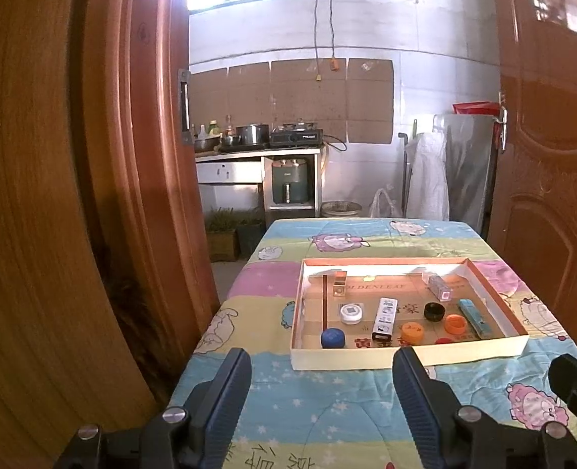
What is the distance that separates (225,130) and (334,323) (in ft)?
7.213

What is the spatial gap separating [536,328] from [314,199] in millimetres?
1694

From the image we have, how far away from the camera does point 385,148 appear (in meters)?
2.169

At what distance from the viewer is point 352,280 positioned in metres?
0.504

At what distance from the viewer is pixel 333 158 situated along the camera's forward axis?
2247mm

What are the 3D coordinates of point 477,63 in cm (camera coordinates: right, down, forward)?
(139.2, -139.4, 180.6)

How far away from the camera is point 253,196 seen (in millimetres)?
2124

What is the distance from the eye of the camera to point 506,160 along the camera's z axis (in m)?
0.986

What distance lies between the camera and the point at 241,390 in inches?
3.89

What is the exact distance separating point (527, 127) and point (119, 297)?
3.936ft

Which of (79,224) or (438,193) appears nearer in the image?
(79,224)

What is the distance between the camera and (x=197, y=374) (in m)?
0.326

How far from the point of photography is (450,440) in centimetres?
5.7

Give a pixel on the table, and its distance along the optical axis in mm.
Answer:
(276, 450), 230 mm

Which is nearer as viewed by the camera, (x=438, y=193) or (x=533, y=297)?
(x=533, y=297)

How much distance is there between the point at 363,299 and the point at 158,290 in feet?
0.941

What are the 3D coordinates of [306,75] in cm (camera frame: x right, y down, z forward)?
(10.5, -118.6, 209.0)

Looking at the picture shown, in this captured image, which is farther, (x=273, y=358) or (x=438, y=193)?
(x=438, y=193)
